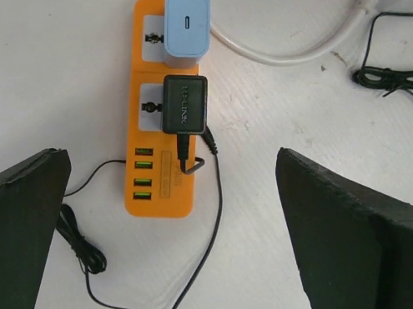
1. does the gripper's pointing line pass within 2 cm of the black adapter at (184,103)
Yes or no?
no
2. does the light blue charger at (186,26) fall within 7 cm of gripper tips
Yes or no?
no
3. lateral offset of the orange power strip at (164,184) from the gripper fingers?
left: 0.6 cm
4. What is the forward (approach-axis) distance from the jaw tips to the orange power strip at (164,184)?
4.5 cm
